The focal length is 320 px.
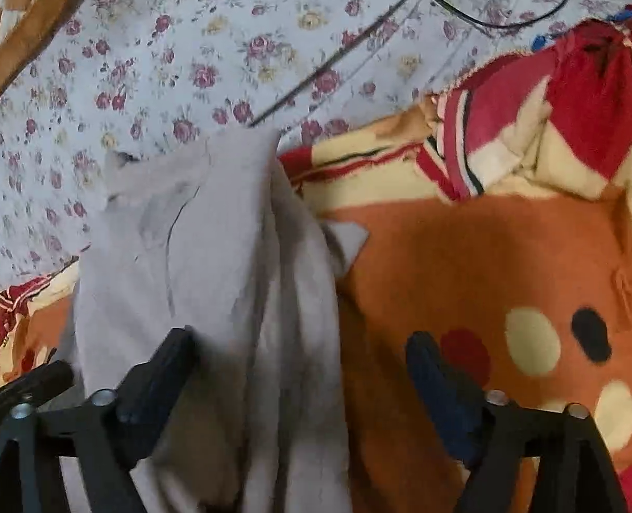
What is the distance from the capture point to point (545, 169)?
169 millimetres

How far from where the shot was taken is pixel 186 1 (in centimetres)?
24.8

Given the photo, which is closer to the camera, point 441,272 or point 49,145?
point 441,272

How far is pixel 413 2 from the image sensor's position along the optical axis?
22.2 cm

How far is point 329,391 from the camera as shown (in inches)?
4.96

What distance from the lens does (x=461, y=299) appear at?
0.522 feet

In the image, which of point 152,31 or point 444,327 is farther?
point 152,31

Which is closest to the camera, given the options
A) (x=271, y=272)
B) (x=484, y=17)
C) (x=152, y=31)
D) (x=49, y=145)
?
(x=271, y=272)

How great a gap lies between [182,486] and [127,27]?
1.411 ft

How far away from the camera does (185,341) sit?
4.13 inches

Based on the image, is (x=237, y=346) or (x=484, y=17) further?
(x=484, y=17)

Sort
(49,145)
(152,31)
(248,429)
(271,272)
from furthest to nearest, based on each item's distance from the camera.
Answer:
(49,145) > (152,31) > (271,272) > (248,429)

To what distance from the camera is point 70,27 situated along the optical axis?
231mm

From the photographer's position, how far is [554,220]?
165 mm

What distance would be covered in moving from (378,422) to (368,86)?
0.275 meters

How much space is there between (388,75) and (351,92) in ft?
0.132

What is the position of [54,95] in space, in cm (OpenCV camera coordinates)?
(-35.1, -21.7, 28.1)

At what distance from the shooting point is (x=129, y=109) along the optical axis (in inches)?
11.10

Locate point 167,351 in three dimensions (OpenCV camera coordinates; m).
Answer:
(-0.048, 0.032, 0.093)

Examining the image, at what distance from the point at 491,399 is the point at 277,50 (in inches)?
12.08

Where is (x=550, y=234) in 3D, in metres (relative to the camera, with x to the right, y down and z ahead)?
(0.148, -0.012, 0.161)

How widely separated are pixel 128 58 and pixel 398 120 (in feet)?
1.020

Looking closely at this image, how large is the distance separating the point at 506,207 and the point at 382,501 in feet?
0.615
